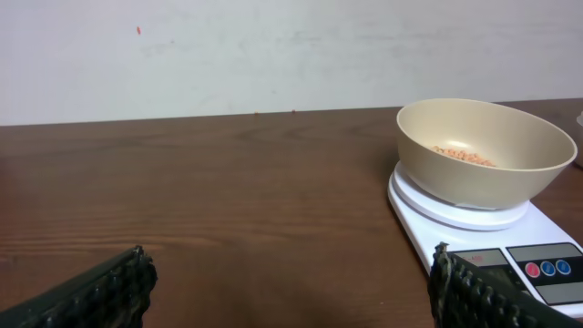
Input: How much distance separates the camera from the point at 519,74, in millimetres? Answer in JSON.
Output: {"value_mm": 612}
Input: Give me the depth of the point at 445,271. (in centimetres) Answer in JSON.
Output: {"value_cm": 9.0}
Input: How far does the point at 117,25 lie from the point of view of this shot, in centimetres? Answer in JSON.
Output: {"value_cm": 50.2}
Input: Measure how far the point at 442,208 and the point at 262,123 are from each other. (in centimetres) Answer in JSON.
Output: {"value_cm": 36.1}
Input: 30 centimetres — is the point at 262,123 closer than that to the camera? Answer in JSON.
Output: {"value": false}
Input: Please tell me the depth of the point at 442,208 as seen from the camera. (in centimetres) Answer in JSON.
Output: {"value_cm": 30.1}
